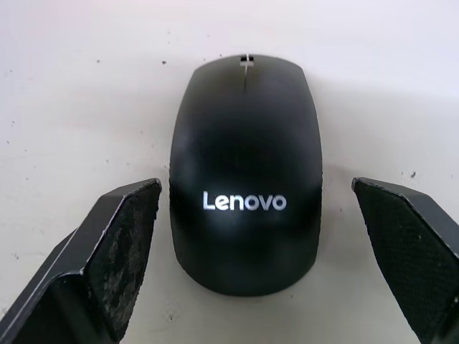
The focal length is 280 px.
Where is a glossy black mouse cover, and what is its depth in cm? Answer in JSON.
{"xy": [247, 193], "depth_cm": 8.8}
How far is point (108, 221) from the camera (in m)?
0.06
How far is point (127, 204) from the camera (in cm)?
7.3
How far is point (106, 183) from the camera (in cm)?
11.5
